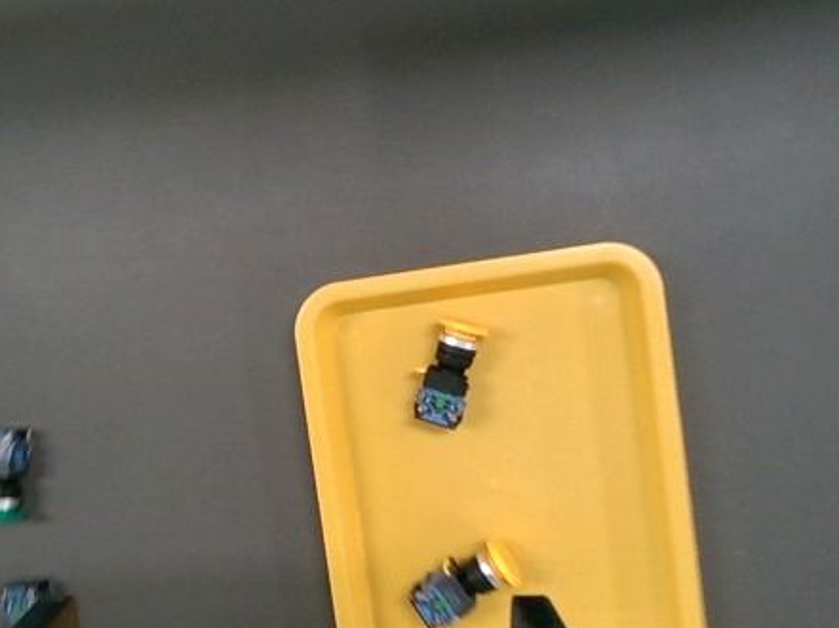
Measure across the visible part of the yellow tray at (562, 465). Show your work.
True size: about 26.3 cm
Opposite edges: (320, 511), (684, 464)
Size in the image = sqrt((684 - 320)^2 + (511 - 464)^2) = 367 px
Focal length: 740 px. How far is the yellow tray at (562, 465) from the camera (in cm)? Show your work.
Depth = focal length * true size / size in the image = 740 * 26.3 / 367 = 53.0 cm
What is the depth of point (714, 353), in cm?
52.2
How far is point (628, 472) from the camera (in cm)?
53.7
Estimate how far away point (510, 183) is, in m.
0.542
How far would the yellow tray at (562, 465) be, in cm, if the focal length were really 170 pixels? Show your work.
Depth = focal length * true size / size in the image = 170 * 26.3 / 367 = 12.2 cm
